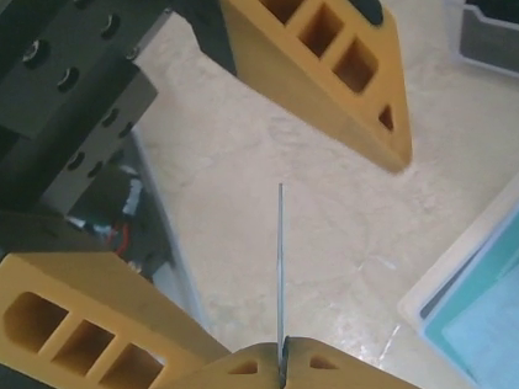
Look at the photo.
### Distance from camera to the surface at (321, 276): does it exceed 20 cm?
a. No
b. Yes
b.

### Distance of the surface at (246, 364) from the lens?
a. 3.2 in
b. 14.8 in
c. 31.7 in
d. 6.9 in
a.

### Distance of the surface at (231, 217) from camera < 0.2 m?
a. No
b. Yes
a.

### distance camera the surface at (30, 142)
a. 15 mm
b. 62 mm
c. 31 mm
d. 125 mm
d.

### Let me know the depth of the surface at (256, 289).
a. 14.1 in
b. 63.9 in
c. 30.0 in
a.

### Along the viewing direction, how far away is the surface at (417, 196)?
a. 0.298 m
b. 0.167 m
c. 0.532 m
a.

